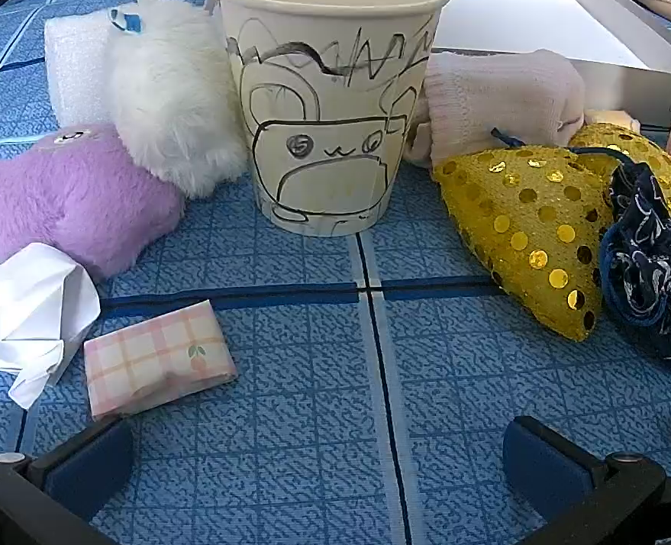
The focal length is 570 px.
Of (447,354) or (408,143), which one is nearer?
(447,354)

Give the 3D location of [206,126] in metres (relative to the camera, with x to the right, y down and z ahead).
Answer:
(-0.041, -0.047, 0.175)

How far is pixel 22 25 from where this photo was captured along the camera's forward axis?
0.36m

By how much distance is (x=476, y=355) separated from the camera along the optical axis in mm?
173

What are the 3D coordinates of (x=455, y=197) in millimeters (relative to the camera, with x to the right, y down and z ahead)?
(42, -27, 198)

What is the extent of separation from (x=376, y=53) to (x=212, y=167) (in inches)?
2.71

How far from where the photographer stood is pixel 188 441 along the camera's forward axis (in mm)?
149

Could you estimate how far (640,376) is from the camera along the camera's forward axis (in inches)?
6.64

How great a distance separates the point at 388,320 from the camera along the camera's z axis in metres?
0.18

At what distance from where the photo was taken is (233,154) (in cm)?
19.0

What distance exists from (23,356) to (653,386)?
0.637 feet

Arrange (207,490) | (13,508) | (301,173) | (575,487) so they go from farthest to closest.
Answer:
(301,173) > (207,490) > (575,487) > (13,508)

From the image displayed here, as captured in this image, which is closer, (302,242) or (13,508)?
(13,508)

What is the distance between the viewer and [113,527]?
13.0 centimetres

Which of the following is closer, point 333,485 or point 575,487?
point 575,487

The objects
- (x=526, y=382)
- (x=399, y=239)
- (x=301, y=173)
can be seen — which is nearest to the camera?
(x=526, y=382)

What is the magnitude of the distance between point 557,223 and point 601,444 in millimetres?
70

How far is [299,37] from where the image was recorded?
149 millimetres

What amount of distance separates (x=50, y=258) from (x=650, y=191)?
186 millimetres

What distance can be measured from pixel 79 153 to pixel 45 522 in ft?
0.48

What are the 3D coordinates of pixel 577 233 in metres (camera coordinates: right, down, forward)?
(0.076, -0.013, 0.168)

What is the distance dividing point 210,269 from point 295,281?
1.17 inches

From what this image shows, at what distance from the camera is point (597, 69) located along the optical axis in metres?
0.26
